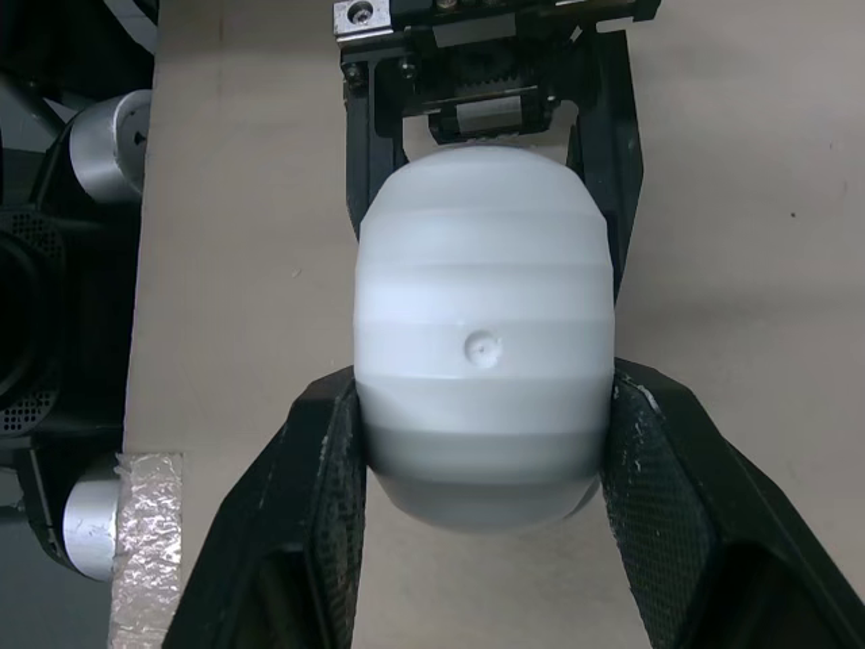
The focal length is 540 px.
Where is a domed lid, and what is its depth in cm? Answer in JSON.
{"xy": [476, 340], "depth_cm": 7.9}
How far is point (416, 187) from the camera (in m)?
0.090
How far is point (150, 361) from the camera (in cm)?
21.0
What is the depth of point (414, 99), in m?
0.142
